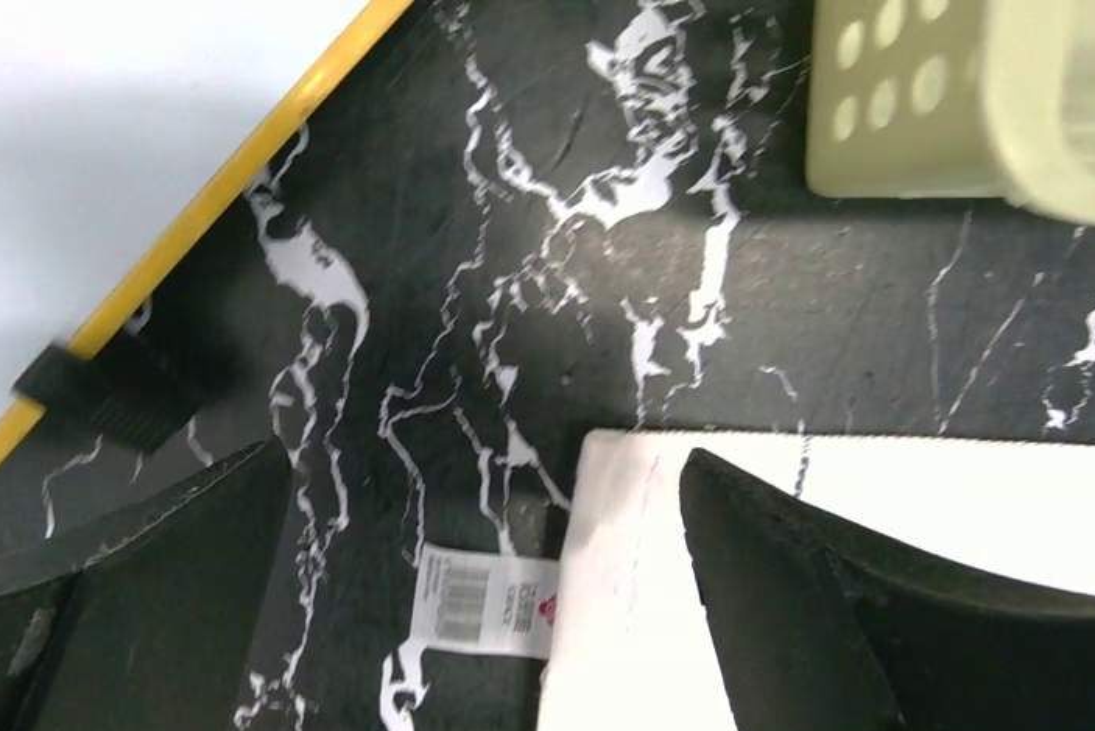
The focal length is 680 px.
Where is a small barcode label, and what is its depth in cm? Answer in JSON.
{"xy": [458, 627], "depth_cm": 18.8}
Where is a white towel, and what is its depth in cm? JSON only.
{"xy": [1039, 513], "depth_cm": 18.3}
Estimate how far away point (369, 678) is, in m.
0.191
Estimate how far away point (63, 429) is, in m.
0.176
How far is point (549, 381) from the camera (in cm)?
17.5
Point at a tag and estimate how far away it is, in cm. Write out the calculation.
Location: (485, 593)
Edge pixels: (416, 595), (555, 612)
Size in pixels = sqrt((555 - 416)^2 + (612 - 595)^2) = 140 px
Physical size: about 3.9 cm
Depth = focal length * physical size / size in pixels = 680 * 3.9 / 140 = 18.9 cm
